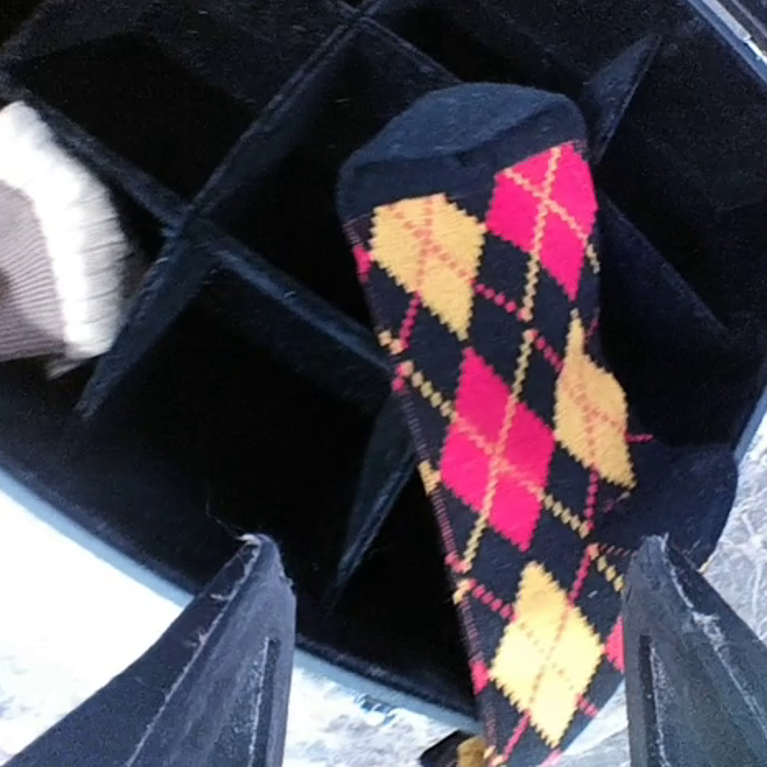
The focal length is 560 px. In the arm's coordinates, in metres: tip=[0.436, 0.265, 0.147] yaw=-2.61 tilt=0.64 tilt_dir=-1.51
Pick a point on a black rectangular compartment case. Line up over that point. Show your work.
Black rectangular compartment case: at (214, 99)
Where the gripper would land: (359, 452)
Offset right in the picture: about -0.053 m
Offset up in the picture: about 0.126 m
Picture right, in the arm's axes = (cos(yaw), sin(yaw)) = (cos(-2.61), sin(-2.61)) = (-0.862, -0.507)
Picture up, in the arm's axes = (-sin(yaw), cos(yaw)) = (0.507, -0.862)
Move = offset right * picture right + offset up * picture up = -0.053 * (-0.862, -0.507) + 0.126 * (0.507, -0.862) = (0.110, -0.082) m
Goal = tip + move = (0.436, 0.265) + (0.110, -0.082) = (0.546, 0.183) m
Length of the move = sqrt(0.110^2 + (-0.082)^2) = 0.137 m
Lined up to begin with (within 0.02 m)? 0.137 >= 0.02, so no
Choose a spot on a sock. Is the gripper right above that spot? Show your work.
Sock: at (466, 208)
Where the gripper would land: (359, 452)
Offset right in the picture: about 0.026 m
Offset up in the picture: about 0.073 m
Picture right, in the arm's axes = (cos(yaw), sin(yaw)) = (cos(-2.61), sin(-2.61)) = (-0.862, -0.507)
Picture up, in the arm's axes = (-sin(yaw), cos(yaw)) = (0.507, -0.862)
Move = offset right * picture right + offset up * picture up = 0.026 * (-0.862, -0.507) + 0.073 * (0.507, -0.862) = (0.015, -0.076) m
Goal = tip + move = (0.436, 0.265) + (0.015, -0.076) = (0.451, 0.189) m
Length of the move = sqrt(0.015^2 + (-0.076)^2) = 0.077 m
Lined up (within 0.02 m)? 0.077 >= 0.02, so no
